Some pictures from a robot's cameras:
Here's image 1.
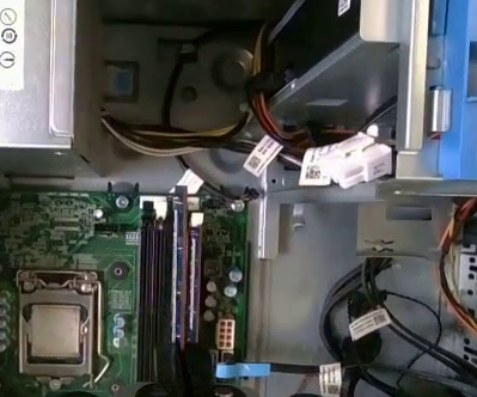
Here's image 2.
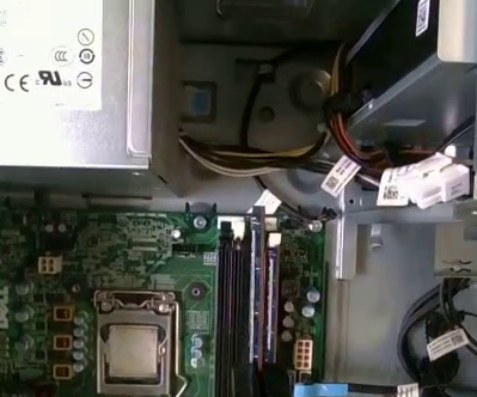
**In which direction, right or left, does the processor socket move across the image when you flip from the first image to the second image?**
right

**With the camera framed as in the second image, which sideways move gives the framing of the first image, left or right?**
right

